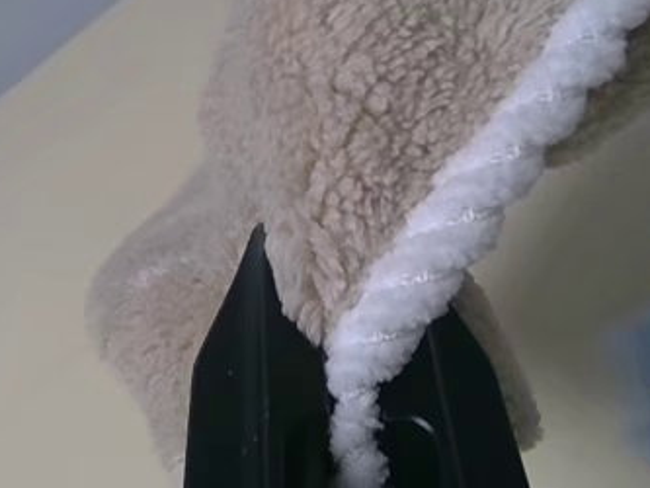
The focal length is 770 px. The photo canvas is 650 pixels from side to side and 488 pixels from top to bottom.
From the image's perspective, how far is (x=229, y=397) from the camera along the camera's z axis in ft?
0.284

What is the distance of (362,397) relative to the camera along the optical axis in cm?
9.1

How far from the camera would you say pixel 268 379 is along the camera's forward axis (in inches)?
3.42

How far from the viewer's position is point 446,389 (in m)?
0.089

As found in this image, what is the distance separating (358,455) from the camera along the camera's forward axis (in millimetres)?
90

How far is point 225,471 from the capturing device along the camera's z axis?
8.0 cm
